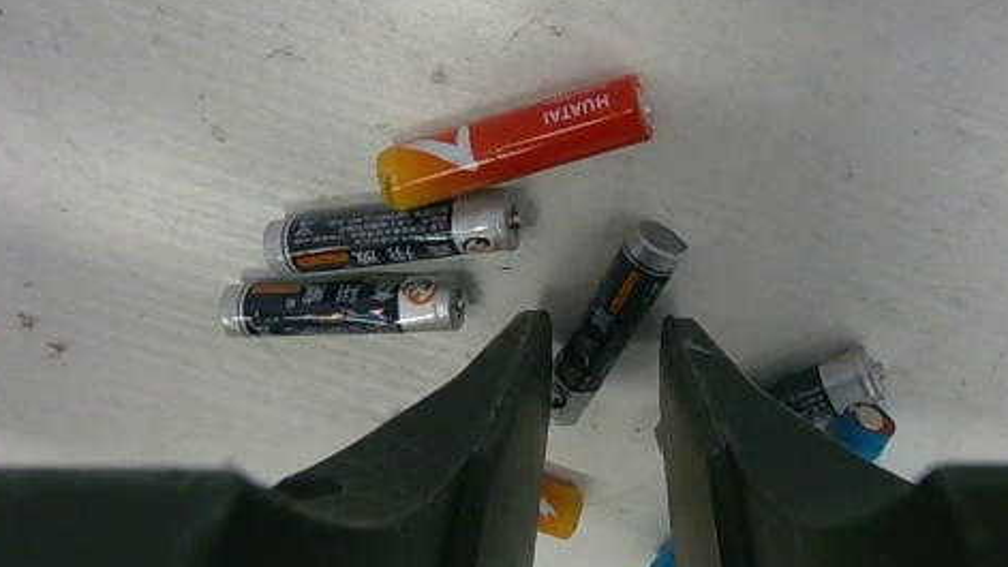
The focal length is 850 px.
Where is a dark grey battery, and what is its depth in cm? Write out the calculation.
Location: (362, 234)
Endpoints: (263, 248), (518, 216)
Size in the image = √((518 − 263)² + (248 − 216)²) = 257 px
Real size ≈ 4.3 cm
Depth = focal length × real size ÷ size in the image = 850 × 4.3 ÷ 257 = 14.2 cm
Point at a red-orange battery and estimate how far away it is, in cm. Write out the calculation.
Location: (463, 159)
Endpoints: (381, 183), (644, 105)
Size in the image = √((644 − 381)² + (183 − 105)²) = 274 px
Real size ≈ 4.2 cm
Depth = focal length × real size ÷ size in the image = 850 × 4.2 ÷ 274 = 13.0 cm
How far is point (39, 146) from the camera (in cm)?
14.3
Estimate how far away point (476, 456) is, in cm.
8.3
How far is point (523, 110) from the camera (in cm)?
12.8
